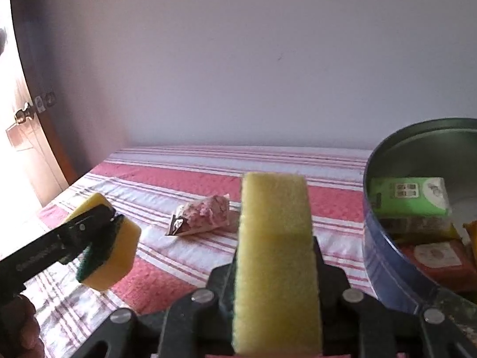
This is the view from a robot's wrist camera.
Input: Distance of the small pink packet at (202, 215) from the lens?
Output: 243 millimetres
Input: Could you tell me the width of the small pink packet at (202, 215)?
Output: 31 millimetres
